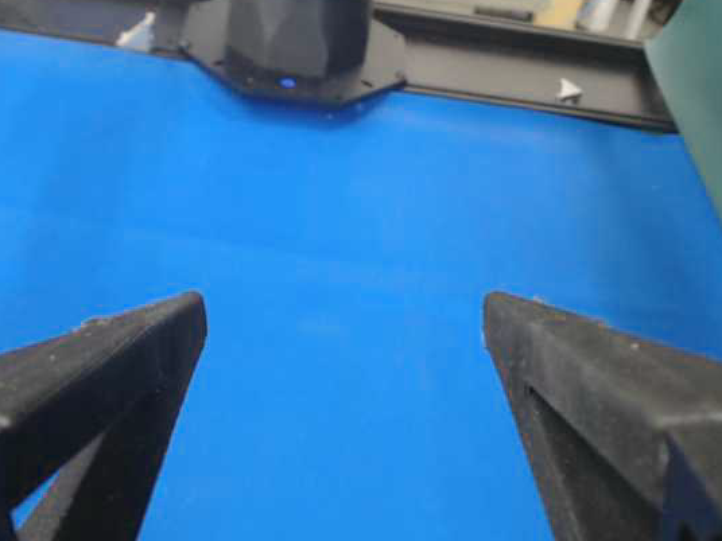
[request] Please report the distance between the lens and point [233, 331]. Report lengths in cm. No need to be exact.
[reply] 53 centimeters
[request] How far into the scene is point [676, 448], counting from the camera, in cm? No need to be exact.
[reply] 8 centimeters
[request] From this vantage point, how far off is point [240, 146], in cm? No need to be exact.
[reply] 68 centimeters
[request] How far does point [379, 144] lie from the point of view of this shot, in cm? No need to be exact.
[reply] 72 centimeters
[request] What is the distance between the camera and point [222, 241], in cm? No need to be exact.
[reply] 59 centimeters
